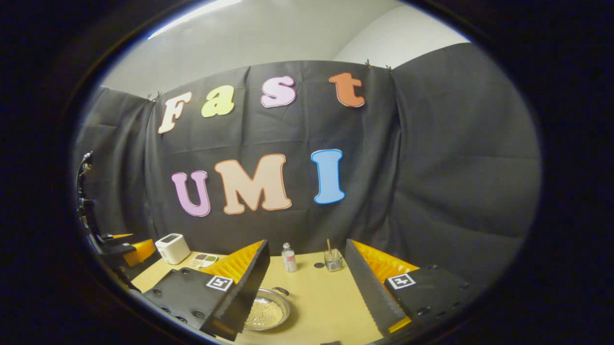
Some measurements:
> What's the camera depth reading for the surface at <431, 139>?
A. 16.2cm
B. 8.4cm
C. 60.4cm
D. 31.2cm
C. 60.4cm
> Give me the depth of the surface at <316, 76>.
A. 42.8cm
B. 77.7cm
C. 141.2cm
B. 77.7cm
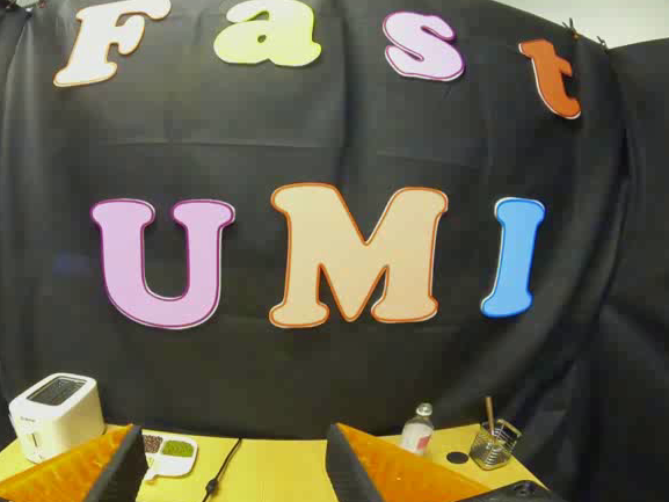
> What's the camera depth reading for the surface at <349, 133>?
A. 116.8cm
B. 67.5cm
B. 67.5cm
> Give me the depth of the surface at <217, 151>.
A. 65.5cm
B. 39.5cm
A. 65.5cm
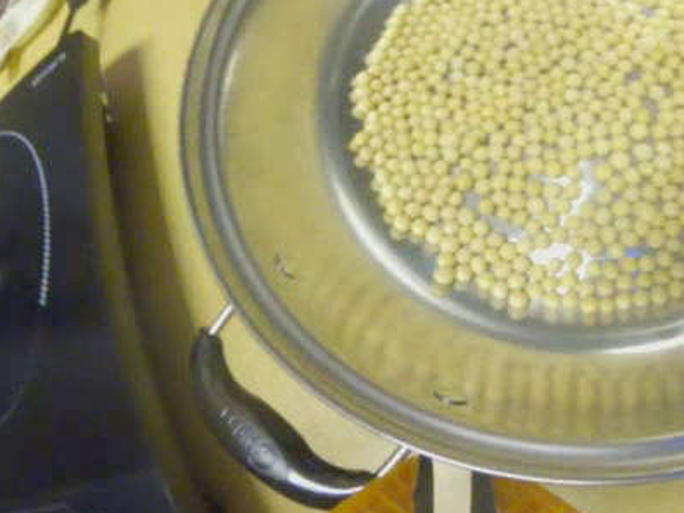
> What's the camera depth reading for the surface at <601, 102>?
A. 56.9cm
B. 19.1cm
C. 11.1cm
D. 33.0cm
B. 19.1cm
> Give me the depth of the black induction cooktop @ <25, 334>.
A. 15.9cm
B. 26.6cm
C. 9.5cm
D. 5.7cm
B. 26.6cm
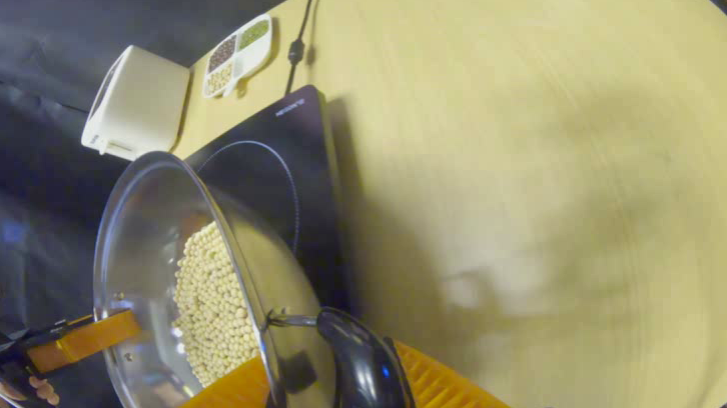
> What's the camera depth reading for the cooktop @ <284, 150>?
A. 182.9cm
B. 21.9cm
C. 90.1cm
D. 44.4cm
B. 21.9cm
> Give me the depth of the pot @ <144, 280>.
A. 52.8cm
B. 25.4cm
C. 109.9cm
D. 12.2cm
B. 25.4cm
